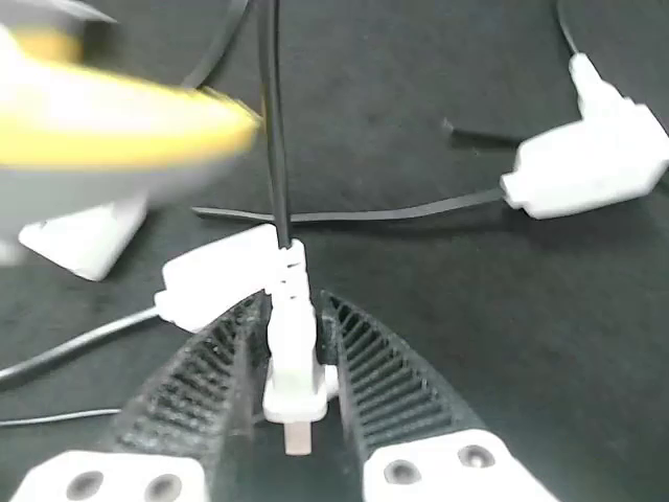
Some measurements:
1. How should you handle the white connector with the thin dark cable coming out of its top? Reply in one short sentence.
Hold it by its hard white body and avoid pulling on the cable.
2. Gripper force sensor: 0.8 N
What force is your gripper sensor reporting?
0.8 N
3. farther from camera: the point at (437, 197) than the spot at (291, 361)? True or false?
True.
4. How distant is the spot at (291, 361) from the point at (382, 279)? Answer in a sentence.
My estimate is 85 millimetres.
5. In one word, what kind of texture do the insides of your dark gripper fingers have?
Ribbed
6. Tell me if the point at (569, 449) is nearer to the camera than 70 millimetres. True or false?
False.
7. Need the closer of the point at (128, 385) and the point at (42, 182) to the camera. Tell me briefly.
Closer: the point at (42, 182)
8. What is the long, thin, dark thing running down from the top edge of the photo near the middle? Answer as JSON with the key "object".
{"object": "cable"}
